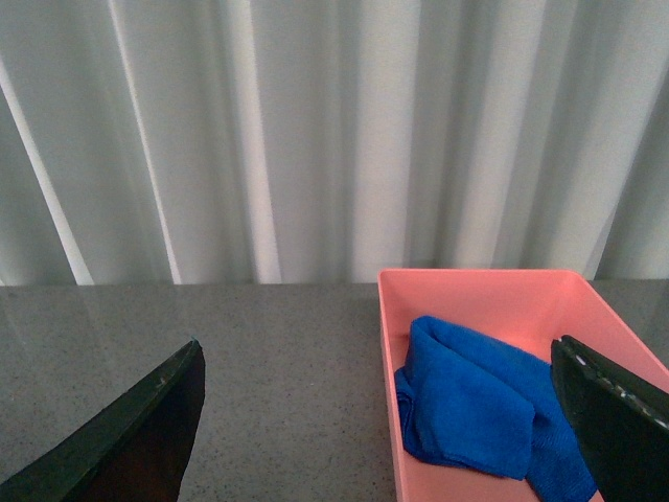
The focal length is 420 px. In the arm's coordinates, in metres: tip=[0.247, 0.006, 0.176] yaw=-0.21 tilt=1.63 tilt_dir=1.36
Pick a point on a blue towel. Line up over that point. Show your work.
Blue towel: pixel (477, 403)
Going straight down, the gripper lands: below the image
Error right in the image ≈ 0.121 m
Error up in the image ≈ 0.205 m
Image right, in the arm's axes = (cos(yaw), sin(yaw)) = (cos(-0.21), sin(-0.21)) = (0.978, -0.208)
Image up, in the arm's axes = (-sin(yaw), cos(yaw)) = (0.208, 0.978)
Move = error right × image right + error up × image up = 0.121 × (0.978, -0.208) + 0.205 × (0.208, 0.978) = (0.161, 0.175) m
New position = tip + move = (0.247, 0.006) + (0.161, 0.175) = (0.408, 0.181) m
Distance to move = √(0.161² + 0.175²) = 0.238 m
Lined up to begin with (within 0.02 m)? 0.238 ≥ 0.02, so no
